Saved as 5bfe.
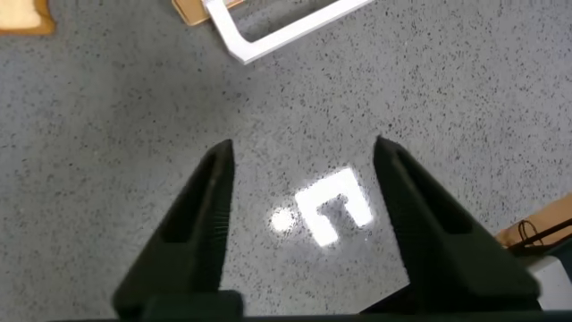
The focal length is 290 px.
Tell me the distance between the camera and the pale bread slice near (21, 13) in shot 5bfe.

0.237 m.

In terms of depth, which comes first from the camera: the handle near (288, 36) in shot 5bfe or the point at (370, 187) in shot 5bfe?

The handle near (288, 36) in shot 5bfe.

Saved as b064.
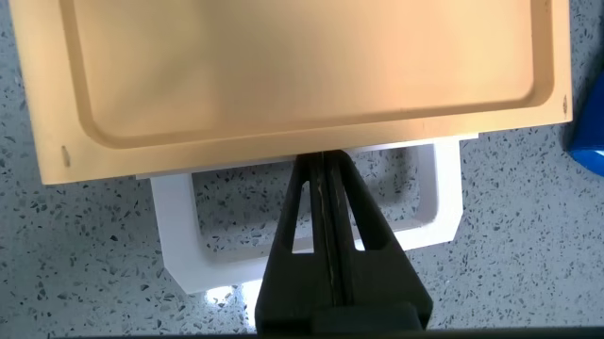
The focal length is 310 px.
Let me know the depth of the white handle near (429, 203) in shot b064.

0.158 m.

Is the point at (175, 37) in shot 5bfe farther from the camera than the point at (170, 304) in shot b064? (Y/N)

Y.

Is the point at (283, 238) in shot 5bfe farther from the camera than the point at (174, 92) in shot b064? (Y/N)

Y.

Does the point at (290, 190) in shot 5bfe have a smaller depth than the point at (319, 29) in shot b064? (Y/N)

N.

